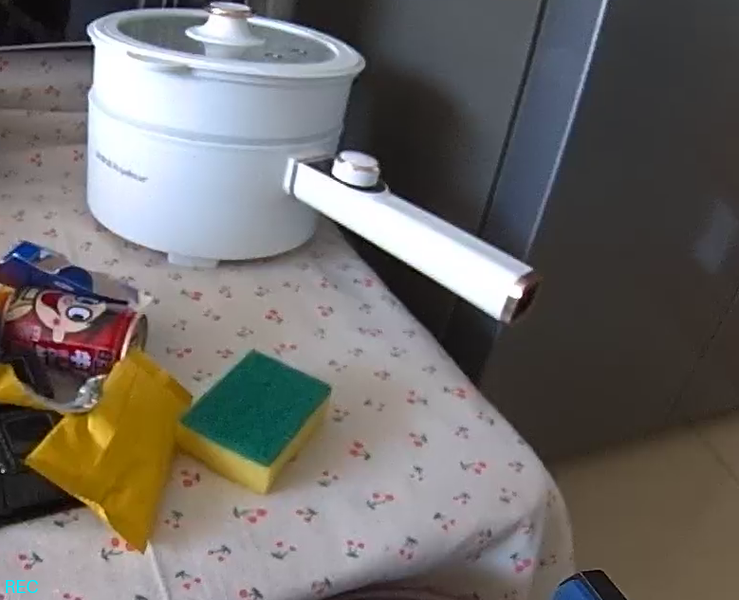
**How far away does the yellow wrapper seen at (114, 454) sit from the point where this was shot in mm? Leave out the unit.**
322

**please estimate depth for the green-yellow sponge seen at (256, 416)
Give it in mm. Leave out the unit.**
392

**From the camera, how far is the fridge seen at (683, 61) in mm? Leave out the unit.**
572

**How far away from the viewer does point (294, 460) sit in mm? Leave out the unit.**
405

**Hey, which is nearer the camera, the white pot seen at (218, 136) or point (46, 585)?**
point (46, 585)

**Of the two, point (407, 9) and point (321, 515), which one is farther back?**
point (407, 9)

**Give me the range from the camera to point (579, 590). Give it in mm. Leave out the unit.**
101

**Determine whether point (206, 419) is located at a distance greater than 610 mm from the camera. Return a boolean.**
False

